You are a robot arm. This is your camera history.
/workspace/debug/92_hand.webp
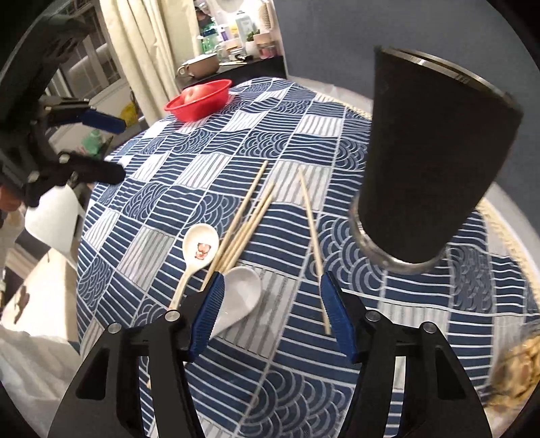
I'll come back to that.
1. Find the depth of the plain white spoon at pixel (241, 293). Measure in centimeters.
15.7 centimetres.
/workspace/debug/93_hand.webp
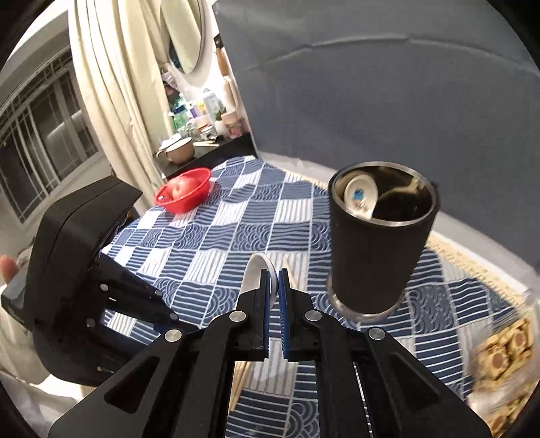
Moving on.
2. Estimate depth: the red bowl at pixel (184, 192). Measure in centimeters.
48.6 centimetres.
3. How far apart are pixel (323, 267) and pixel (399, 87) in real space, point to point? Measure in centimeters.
32.6 centimetres.
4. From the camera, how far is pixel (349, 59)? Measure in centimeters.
26.7 centimetres.
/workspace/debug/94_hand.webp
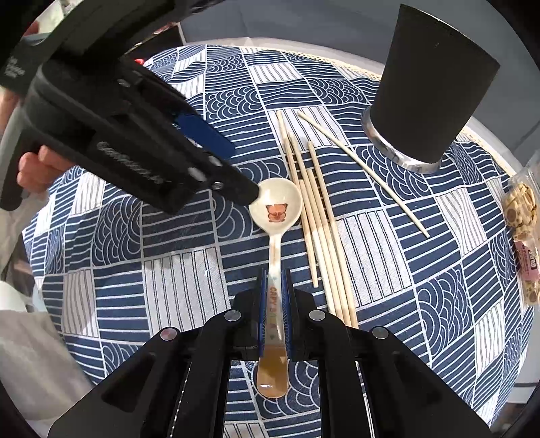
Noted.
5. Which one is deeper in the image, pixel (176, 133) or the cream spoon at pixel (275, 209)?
The cream spoon at pixel (275, 209).
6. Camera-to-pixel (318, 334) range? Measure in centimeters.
7.1 centimetres.
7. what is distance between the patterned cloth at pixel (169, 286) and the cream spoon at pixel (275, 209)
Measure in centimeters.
10.6 centimetres.
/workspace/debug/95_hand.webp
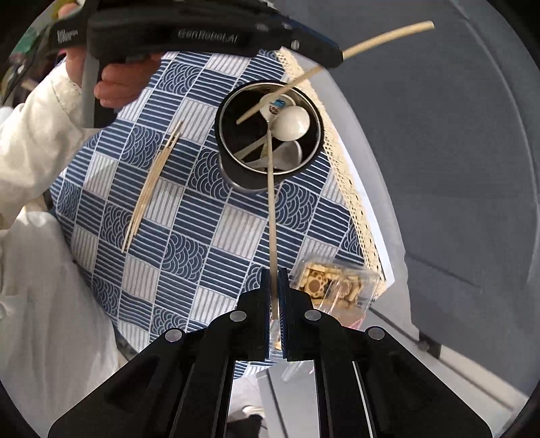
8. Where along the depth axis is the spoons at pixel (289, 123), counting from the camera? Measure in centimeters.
19.4 centimetres.
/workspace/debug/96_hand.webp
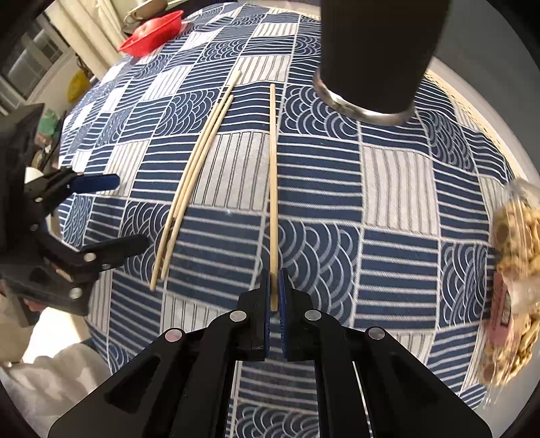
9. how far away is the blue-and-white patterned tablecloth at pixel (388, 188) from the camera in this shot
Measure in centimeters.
14.2 centimetres.
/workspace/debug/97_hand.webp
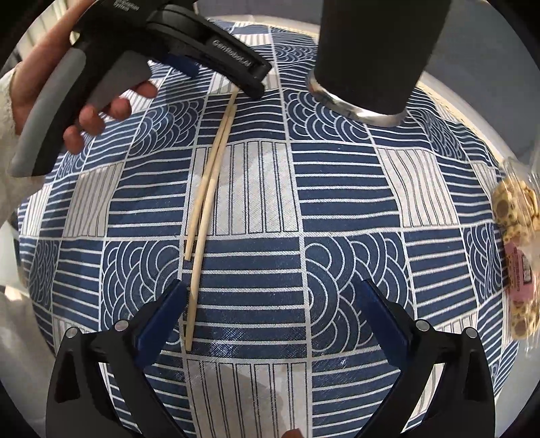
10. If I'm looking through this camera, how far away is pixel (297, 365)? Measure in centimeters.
9.6 centimetres.
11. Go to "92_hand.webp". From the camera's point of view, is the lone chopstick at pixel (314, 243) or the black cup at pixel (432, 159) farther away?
The lone chopstick.
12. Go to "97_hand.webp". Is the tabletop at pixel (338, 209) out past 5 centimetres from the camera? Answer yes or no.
Yes.
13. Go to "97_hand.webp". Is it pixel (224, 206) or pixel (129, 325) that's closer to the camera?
Pixel (129, 325).
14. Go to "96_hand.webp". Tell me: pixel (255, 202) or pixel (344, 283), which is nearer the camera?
Pixel (344, 283).
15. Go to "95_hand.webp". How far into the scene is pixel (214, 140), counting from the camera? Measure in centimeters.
31.7 centimetres.
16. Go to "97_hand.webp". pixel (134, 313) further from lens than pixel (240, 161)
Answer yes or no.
No.
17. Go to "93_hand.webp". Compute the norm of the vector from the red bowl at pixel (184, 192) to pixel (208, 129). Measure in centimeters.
45.0 centimetres.
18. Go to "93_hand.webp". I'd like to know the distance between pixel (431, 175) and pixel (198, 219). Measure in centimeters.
50.0 centimetres.
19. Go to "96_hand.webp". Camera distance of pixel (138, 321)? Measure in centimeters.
14.5 centimetres.
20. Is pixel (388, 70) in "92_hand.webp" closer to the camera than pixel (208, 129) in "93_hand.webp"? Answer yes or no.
Yes.
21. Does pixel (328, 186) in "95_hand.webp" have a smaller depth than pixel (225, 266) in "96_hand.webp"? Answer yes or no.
No.
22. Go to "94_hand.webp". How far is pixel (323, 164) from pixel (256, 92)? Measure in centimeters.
14.9 centimetres.
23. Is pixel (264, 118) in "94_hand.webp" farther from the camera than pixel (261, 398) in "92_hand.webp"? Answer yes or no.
Yes.
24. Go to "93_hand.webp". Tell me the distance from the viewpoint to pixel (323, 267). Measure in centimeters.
30.1 centimetres.
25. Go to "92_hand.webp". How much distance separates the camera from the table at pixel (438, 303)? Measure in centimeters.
12.7 centimetres.
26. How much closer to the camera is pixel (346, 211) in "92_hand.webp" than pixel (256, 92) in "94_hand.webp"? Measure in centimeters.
3.5 centimetres.
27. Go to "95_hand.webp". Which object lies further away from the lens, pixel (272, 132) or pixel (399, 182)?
Pixel (399, 182).
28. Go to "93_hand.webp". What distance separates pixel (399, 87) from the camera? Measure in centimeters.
23.6 centimetres.
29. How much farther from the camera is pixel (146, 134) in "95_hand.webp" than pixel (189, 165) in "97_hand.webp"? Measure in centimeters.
15.1 centimetres.
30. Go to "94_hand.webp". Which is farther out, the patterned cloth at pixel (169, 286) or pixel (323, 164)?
Pixel (323, 164).
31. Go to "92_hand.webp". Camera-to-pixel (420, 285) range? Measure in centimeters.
14.2 centimetres.
